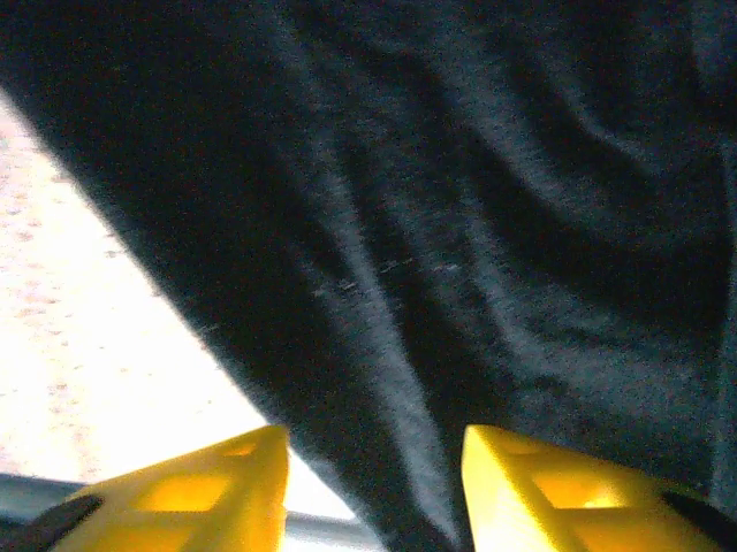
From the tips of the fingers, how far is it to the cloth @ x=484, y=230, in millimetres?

49

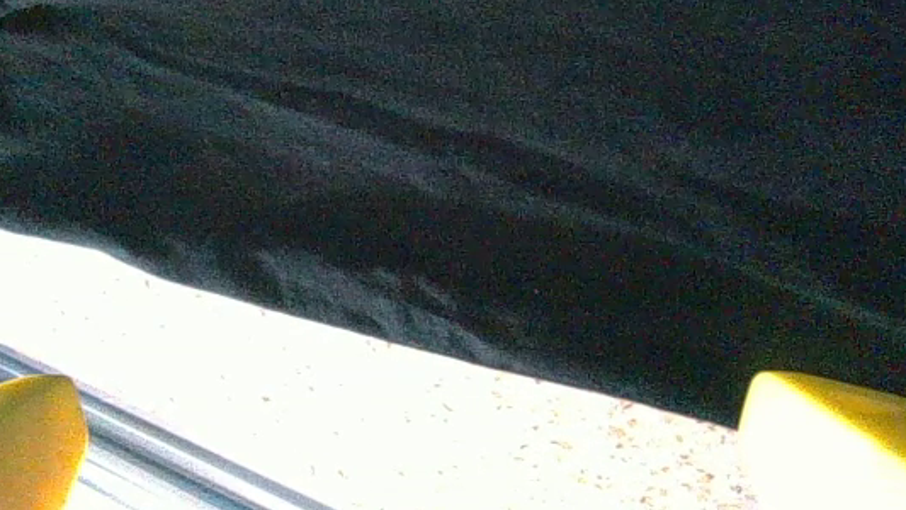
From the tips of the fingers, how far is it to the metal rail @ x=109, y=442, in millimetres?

287

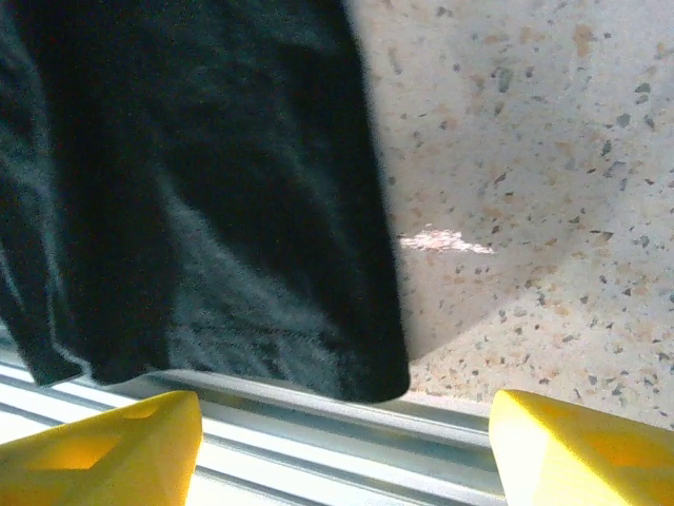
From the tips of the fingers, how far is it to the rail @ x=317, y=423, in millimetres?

95

